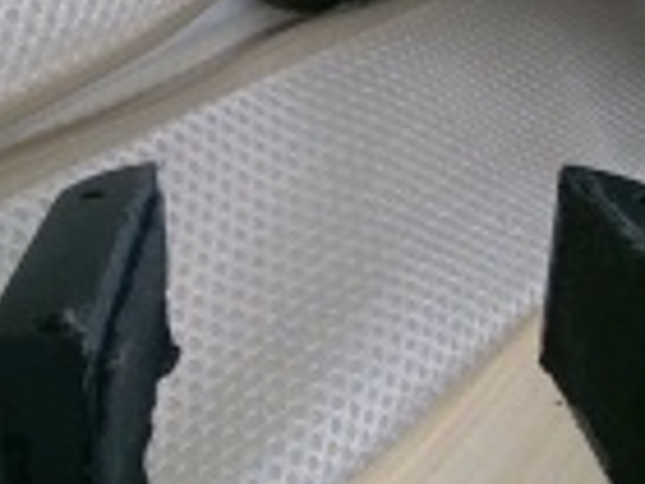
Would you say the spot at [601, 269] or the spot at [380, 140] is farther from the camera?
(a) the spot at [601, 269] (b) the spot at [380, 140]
b

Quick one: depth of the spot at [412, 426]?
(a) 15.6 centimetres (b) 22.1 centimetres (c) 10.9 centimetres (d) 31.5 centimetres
b

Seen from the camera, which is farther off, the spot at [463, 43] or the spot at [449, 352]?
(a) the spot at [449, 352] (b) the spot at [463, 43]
b

